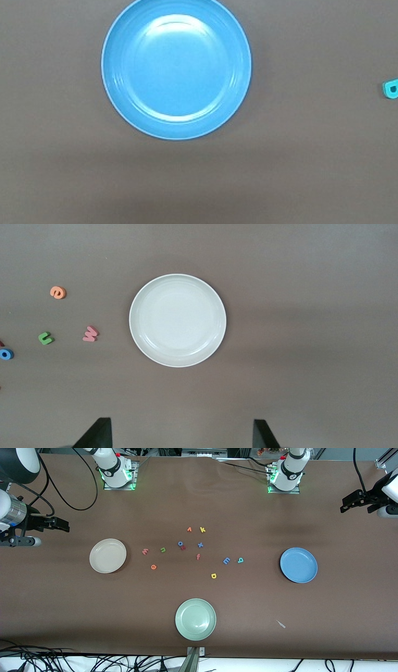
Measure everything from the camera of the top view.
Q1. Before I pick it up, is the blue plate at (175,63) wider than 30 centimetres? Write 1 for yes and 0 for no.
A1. 0

